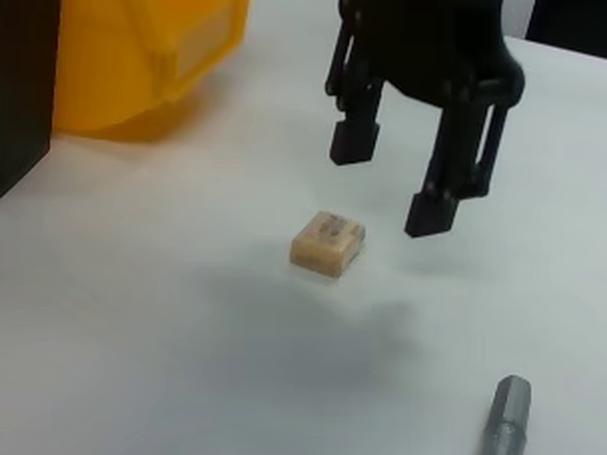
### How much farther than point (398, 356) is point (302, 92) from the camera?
Just about 22.7 centimeters.

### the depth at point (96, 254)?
About 47.9 centimeters from the camera.

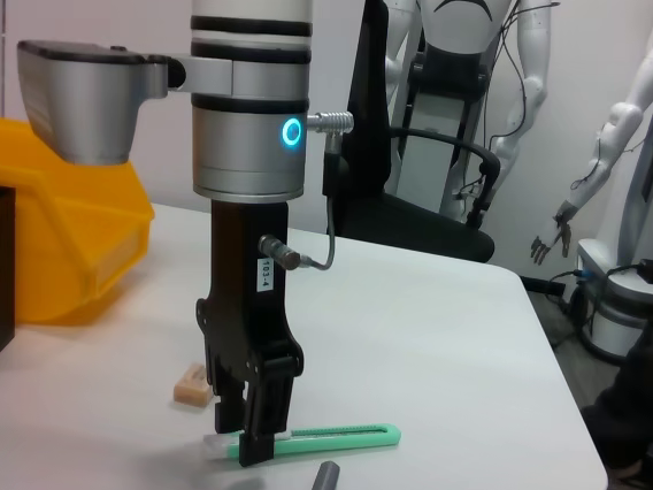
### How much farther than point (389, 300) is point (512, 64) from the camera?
Just about 170.8 centimeters.

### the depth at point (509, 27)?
About 231.6 centimeters from the camera.

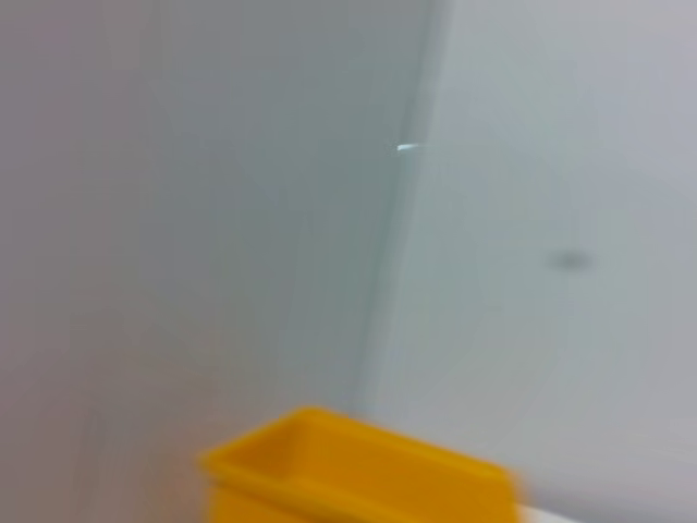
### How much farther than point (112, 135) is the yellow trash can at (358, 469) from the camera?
Just about 13.1 centimeters.

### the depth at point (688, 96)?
About 63.8 centimeters from the camera.

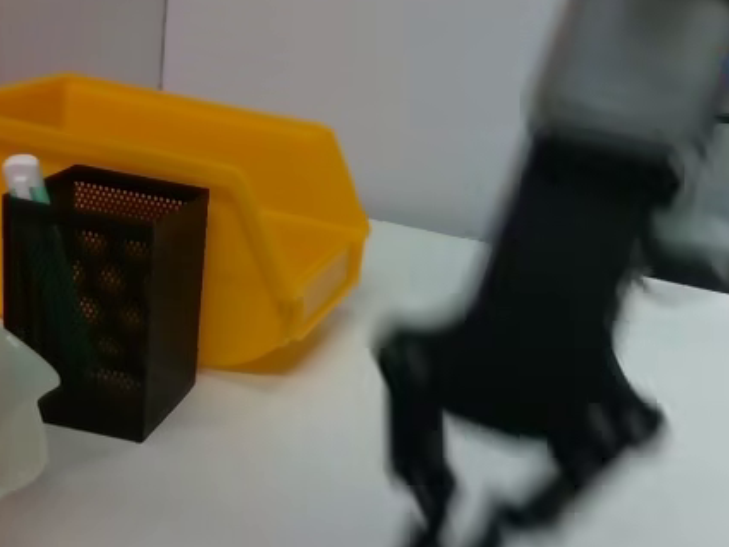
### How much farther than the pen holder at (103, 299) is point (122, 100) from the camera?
Just about 19.1 centimeters.

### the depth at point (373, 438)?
About 52.6 centimeters from the camera.

